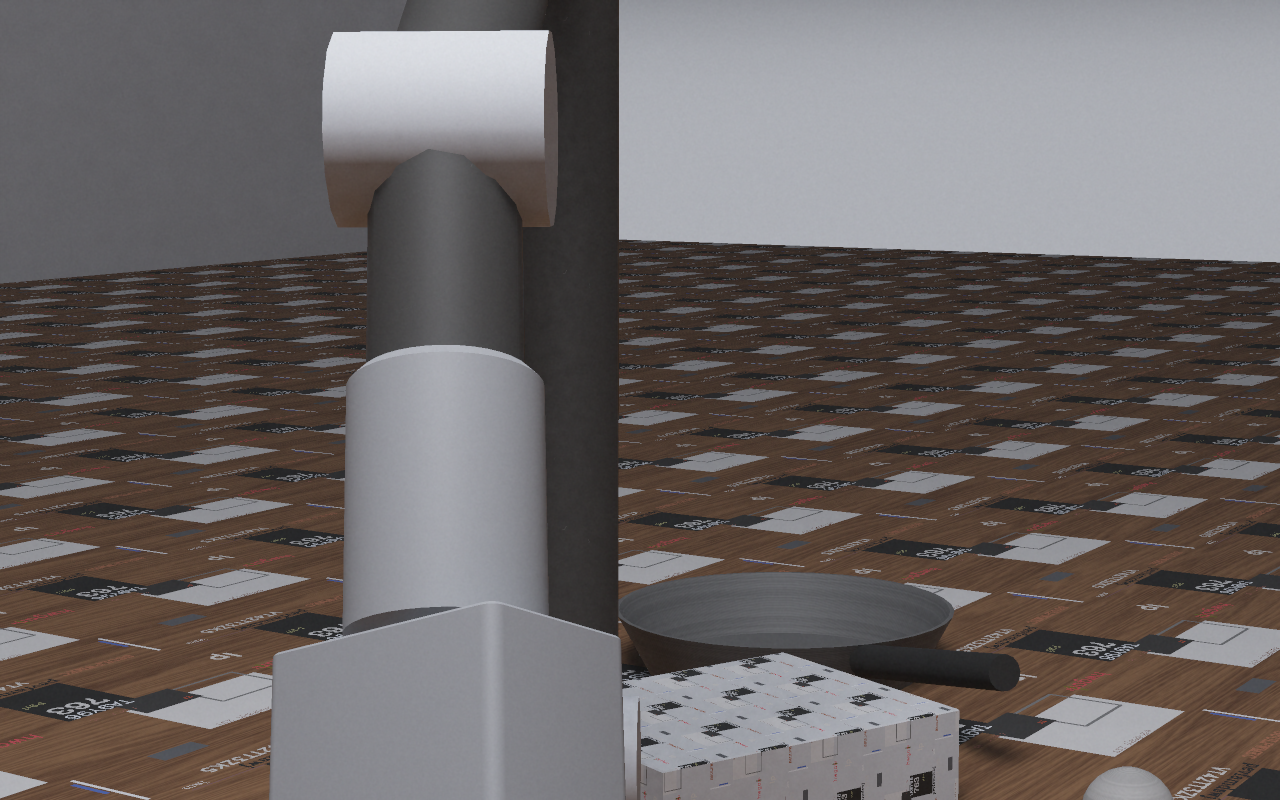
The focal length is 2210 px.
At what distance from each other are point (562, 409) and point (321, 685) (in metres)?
0.352

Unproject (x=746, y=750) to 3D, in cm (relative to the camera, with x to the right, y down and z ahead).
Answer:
(5.6, 18.6, 117.0)

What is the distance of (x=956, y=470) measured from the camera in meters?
2.417

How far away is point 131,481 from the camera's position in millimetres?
2378

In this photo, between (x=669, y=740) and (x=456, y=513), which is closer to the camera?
(x=456, y=513)

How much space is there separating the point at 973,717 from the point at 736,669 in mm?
198

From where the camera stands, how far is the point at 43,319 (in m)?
4.211

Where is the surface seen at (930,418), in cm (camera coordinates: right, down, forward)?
(37.1, 2.4, 281.7)

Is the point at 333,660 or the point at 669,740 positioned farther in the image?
the point at 669,740

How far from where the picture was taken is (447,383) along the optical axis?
1.738 ft

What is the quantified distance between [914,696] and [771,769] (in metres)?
0.136

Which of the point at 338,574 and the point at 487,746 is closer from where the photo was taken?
the point at 487,746

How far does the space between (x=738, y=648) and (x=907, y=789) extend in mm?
244

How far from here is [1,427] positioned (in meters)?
2.787

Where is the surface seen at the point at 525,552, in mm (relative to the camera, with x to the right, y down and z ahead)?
(-27, 36, 526)

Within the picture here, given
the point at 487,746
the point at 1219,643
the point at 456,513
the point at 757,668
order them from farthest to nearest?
the point at 1219,643
the point at 757,668
the point at 456,513
the point at 487,746

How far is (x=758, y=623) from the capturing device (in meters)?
1.665

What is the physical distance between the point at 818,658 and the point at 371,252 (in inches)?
36.80

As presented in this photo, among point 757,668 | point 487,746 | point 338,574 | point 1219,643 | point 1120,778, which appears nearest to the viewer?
point 487,746

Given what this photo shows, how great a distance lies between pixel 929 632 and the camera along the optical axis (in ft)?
4.897

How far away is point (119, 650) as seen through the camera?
1.637 m

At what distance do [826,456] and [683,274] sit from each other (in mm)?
2741

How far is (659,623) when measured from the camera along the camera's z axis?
1.621 metres
